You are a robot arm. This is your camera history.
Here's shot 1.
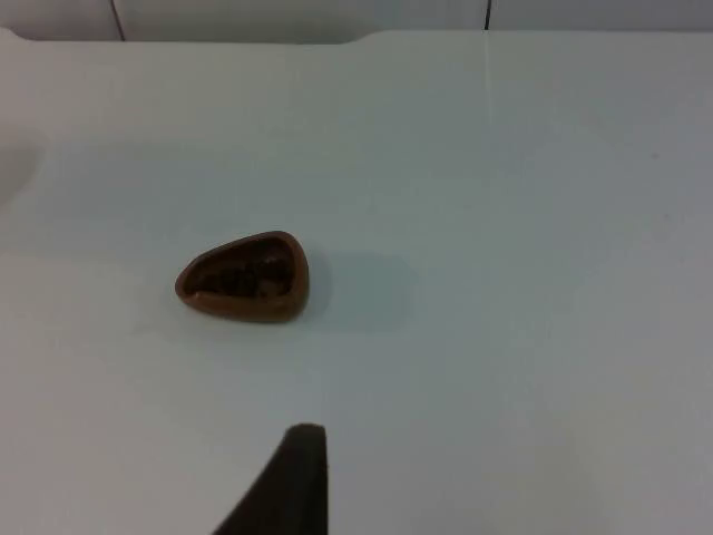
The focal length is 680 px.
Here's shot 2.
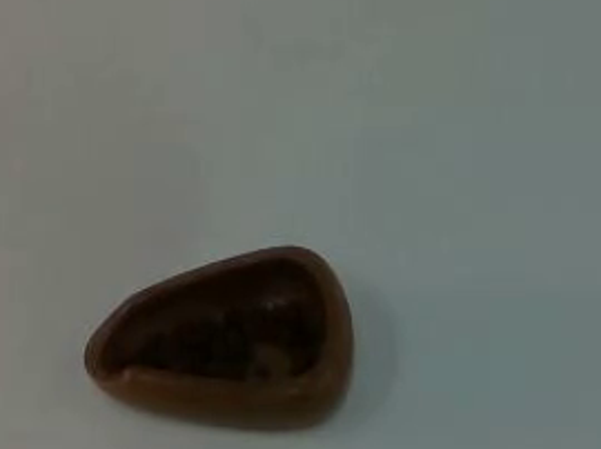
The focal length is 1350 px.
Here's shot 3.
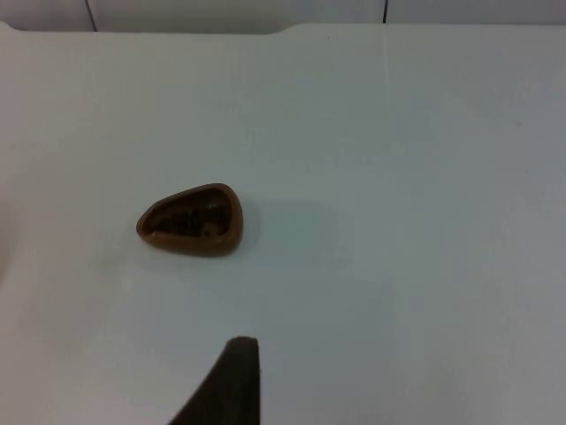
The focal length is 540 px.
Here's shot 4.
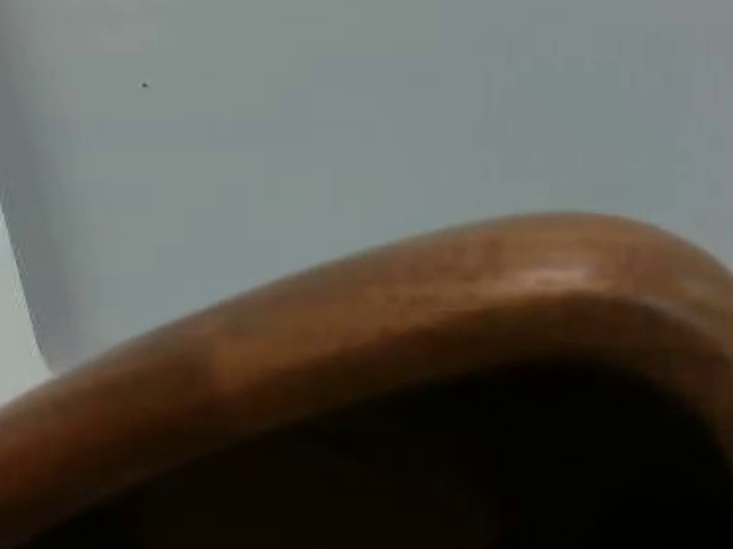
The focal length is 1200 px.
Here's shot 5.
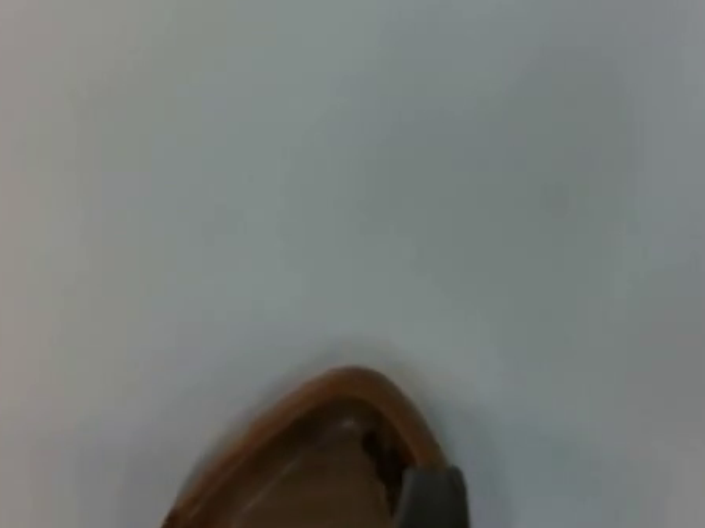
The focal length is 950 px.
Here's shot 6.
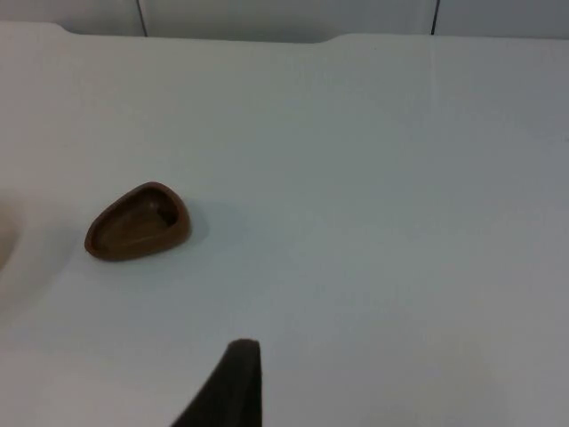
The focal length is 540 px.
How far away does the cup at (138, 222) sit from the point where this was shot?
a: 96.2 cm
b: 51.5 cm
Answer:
b
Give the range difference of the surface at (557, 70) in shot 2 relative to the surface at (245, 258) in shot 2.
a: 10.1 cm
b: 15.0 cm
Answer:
a
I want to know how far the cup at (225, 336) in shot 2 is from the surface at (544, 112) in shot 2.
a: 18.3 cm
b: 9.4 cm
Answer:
a
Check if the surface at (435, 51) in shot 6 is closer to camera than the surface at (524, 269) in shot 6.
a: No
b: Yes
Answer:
a
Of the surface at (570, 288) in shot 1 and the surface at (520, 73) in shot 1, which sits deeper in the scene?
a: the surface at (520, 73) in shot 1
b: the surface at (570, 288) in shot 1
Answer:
a
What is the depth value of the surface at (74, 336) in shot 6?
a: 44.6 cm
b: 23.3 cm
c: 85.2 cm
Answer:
a
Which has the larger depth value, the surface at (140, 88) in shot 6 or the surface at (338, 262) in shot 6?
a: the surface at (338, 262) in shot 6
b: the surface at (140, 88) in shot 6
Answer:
b
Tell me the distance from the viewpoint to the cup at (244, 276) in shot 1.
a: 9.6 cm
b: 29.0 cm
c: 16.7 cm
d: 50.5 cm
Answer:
d
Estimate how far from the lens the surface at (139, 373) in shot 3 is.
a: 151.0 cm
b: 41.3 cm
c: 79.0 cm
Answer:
b
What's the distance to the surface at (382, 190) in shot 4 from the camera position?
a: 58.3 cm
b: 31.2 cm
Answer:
a
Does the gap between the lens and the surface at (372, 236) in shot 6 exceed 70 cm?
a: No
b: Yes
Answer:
a
